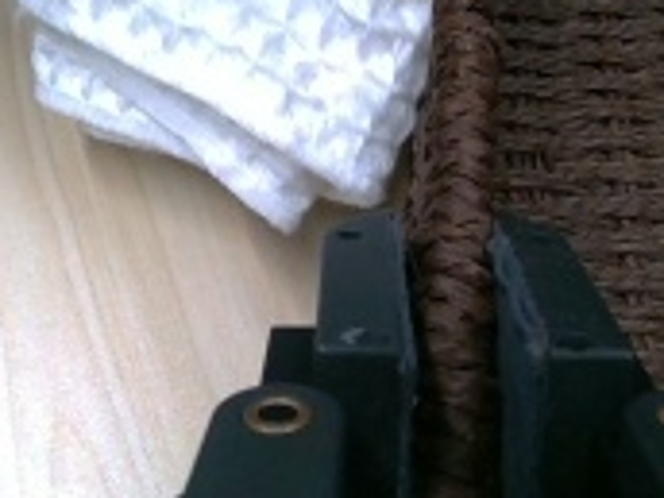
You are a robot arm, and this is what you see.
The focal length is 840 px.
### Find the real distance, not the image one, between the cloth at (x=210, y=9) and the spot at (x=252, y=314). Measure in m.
0.08m

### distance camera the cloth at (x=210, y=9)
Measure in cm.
18cm

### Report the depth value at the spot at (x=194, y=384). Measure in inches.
8in

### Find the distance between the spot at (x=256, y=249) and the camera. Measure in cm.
23cm

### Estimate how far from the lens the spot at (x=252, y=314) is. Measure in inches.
9in

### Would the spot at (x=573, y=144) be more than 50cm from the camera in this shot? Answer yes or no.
No

